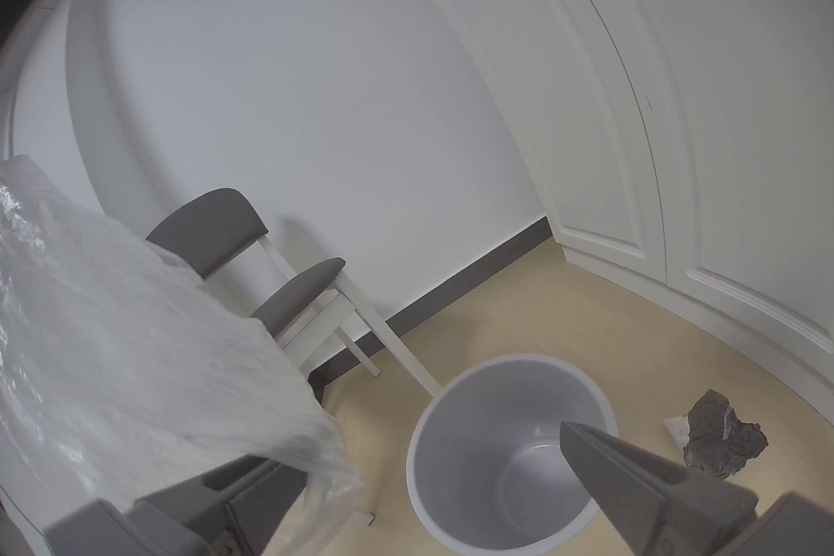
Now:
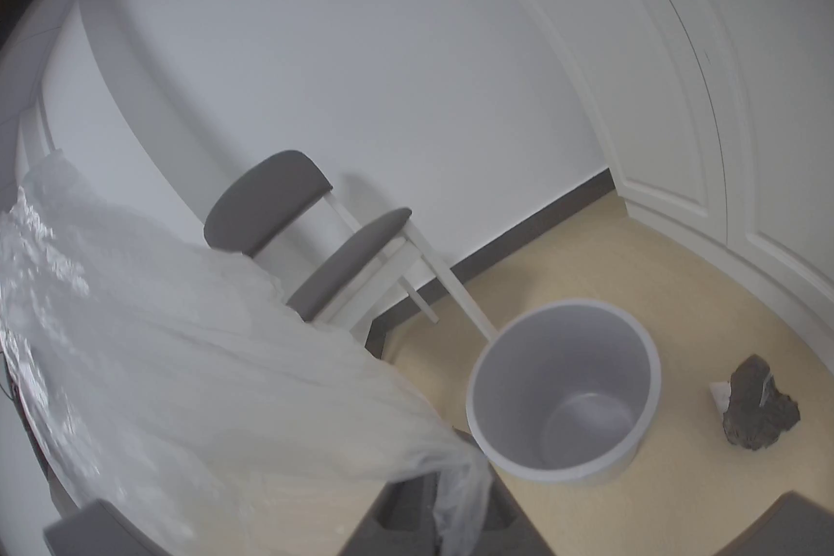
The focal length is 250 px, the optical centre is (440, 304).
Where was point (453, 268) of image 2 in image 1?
[388, 321]
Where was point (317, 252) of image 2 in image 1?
[249, 298]
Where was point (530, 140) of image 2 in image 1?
[470, 190]
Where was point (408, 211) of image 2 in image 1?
[341, 262]
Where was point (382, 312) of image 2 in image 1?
[319, 365]
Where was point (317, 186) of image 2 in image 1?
[253, 228]
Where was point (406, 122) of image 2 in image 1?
[348, 168]
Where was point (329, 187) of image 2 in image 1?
[264, 230]
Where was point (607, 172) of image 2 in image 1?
[544, 220]
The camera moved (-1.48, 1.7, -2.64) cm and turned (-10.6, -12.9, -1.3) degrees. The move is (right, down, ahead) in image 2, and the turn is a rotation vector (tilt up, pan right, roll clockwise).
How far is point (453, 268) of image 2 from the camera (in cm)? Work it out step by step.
Match in image 1: (388, 321)
Lens distortion: small
Without the rotation = (388, 321) rotated by (10.6, 12.9, 1.3) degrees = (445, 274)
Shift in x = 445 - 453 = -8 px, too small to triangulate
Estimated depth ≈ 99.1 cm
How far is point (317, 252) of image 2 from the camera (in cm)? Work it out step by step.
Match in image 1: (249, 298)
Lens distortion: too large to triangulate
Estimated depth ≈ 92.3 cm
